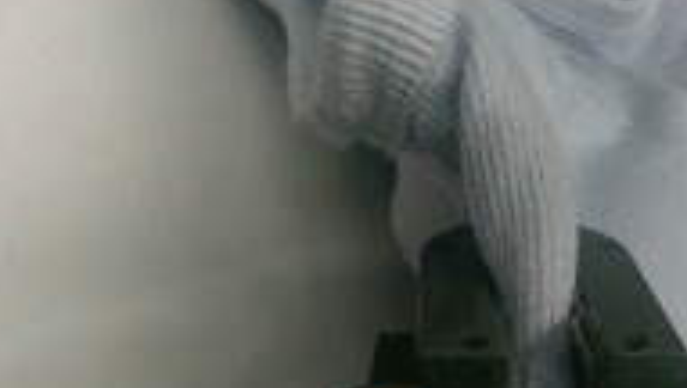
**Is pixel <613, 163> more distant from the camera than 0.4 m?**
nope

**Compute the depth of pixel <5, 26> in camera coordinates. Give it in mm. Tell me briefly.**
The range from the camera to pixel <5, 26> is 191 mm.

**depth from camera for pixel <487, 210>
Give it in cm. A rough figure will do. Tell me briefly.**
Seen from the camera, pixel <487, 210> lies at a depth of 10 cm.

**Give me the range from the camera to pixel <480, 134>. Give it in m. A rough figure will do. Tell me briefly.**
The range from the camera to pixel <480, 134> is 0.10 m.

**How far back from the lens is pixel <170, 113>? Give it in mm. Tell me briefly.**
The distance from the camera to pixel <170, 113> is 188 mm.

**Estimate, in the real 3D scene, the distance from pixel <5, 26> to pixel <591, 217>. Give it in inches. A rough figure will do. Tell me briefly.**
A string stretched from pixel <5, 26> to pixel <591, 217> would measure 6 in.

